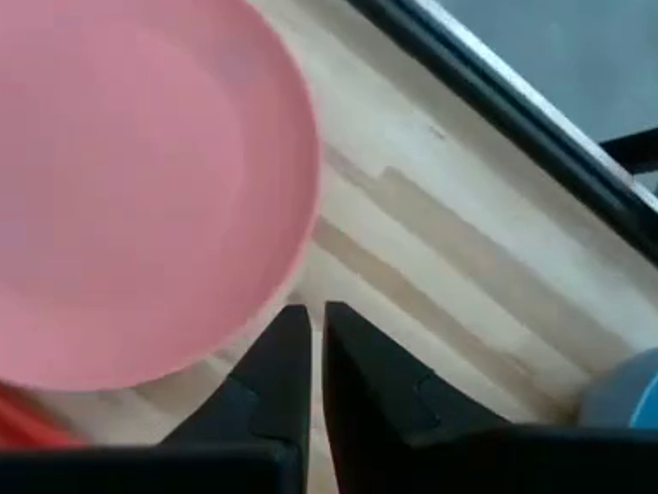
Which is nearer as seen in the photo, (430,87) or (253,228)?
(253,228)

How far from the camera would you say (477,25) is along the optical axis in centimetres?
146.3

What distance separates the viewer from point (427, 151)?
0.38 m

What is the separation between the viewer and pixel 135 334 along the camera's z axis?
30.7 centimetres

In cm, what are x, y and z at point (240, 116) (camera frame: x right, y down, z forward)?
(-5.4, -7.9, 33.6)

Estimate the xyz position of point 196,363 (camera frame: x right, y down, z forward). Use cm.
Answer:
(-7.7, 6.7, 31.7)

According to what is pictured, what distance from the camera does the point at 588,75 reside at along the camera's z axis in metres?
1.58

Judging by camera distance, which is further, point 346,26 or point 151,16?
point 346,26

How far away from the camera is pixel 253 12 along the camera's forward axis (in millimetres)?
319

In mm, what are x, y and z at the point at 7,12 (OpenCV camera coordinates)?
(-180, -132, 290)

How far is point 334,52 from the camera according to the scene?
0.36m

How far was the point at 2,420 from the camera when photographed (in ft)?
0.88

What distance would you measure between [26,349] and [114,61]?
17.0 centimetres

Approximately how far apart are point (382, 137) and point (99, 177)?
0.18 meters

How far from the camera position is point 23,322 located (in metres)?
0.28

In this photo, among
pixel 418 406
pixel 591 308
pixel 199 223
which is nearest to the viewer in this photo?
pixel 418 406

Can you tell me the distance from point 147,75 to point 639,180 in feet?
1.14

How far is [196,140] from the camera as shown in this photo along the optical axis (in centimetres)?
32.6

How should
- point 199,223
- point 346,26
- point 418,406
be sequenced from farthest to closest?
point 346,26 > point 199,223 > point 418,406

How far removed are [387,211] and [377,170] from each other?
0.03 m

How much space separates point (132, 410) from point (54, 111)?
174mm

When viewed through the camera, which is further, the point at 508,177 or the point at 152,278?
the point at 508,177

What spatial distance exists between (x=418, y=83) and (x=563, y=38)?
4.526 ft
